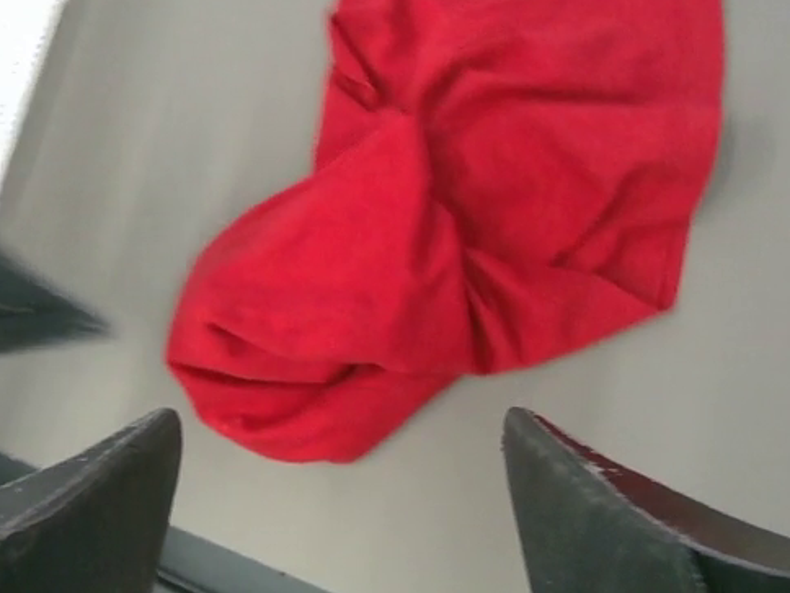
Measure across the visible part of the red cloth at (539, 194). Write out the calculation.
Actual size ~ 30.2 cm
Opposite edges: (229, 227), (707, 177)
Size in the image = sqrt((707 - 229)**2 + (227 - 177)**2) = 481 px
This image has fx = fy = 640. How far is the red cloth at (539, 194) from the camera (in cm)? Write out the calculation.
Depth = focal length * actual size / size in the image = 640 * 30.2 / 481 = 40.2 cm
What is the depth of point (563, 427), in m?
0.355
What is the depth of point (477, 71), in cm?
38.7
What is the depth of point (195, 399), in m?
0.407
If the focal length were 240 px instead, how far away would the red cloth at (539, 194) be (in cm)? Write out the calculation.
Depth = focal length * actual size / size in the image = 240 * 30.2 / 481 = 15.1 cm
